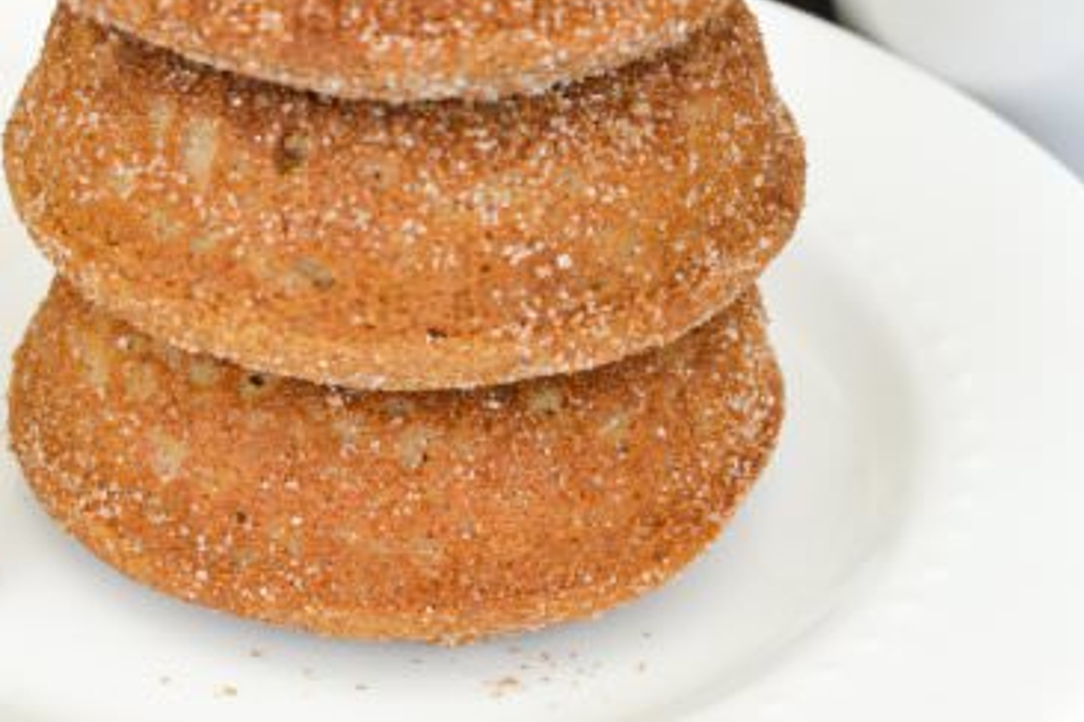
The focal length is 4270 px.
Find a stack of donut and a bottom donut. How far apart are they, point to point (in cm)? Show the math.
Stack of donut: pixel (395, 96), depth ≈ 40.5 cm
Bottom donut: pixel (392, 477), depth ≈ 42.9 cm
Difference in the image plane ≈ 3.9 cm
Depth difference = 42.9 - 40.5 = 2.4 cm
Straight-line distance = √(difference in the image plane² + depth difference²) = √(3.9² + 2.4²) = 4.6 cm
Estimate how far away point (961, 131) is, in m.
0.497
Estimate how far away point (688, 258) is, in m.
0.424
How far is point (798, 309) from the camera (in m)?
0.484
